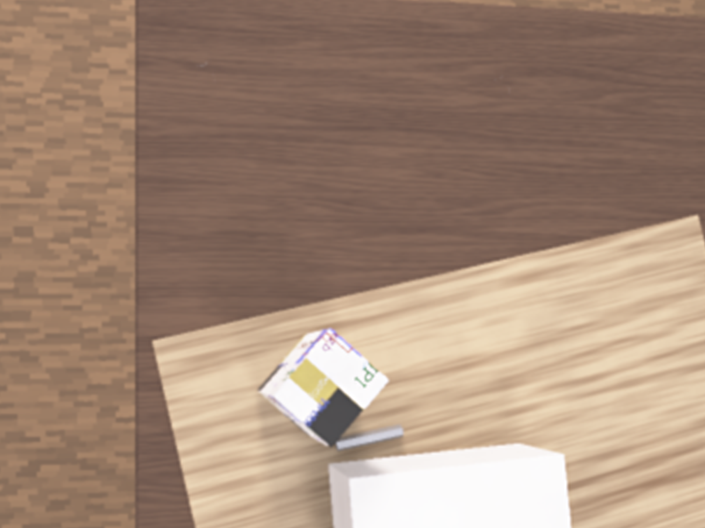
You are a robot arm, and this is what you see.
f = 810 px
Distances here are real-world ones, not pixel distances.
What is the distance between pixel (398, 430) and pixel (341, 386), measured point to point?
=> approximately 11.6 cm
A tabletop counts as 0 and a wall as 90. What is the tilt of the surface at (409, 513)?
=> approximately 0°
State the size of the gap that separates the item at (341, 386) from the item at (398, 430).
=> approximately 1.8 cm
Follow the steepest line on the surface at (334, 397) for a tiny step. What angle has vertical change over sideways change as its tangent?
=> approximately 0°
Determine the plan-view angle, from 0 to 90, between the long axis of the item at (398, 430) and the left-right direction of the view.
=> approximately 12°
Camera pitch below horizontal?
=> approximately 76°
